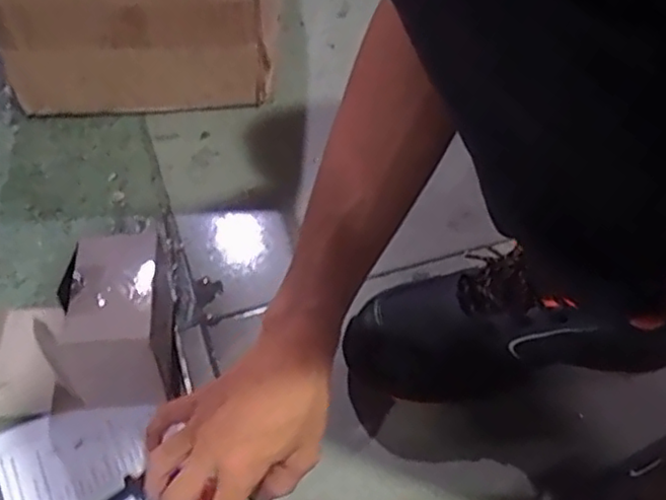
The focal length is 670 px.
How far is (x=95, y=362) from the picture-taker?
1.637 feet

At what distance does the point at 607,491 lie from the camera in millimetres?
432

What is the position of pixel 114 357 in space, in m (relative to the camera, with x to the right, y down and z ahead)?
(-0.168, 0.082, 0.492)

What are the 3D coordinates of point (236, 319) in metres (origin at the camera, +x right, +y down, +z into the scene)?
(-0.087, 0.063, 0.587)

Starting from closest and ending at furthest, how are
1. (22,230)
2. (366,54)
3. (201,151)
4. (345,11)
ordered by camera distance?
1. (366,54)
2. (22,230)
3. (201,151)
4. (345,11)

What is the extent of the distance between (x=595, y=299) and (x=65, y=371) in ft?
1.28

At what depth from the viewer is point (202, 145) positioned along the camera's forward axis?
74.0 centimetres

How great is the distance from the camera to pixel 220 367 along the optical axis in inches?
21.79

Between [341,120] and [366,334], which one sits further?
[366,334]

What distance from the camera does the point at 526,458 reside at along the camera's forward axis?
51.0 centimetres

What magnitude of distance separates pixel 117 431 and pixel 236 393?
150mm

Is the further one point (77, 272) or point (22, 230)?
point (22, 230)

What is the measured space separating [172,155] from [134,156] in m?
0.04

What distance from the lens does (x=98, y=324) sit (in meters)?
0.46

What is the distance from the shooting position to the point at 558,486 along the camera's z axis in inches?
19.63

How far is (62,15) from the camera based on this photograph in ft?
2.15

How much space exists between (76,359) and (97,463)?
8.2cm

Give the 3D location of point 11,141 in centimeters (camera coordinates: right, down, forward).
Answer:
(-36.6, -12.3, 74.0)

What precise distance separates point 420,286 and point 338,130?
16.0cm

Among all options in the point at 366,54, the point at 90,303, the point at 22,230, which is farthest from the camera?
the point at 22,230

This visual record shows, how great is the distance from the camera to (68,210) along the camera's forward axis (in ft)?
2.21

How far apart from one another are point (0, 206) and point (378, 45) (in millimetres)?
454

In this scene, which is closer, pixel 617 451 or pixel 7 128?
pixel 617 451
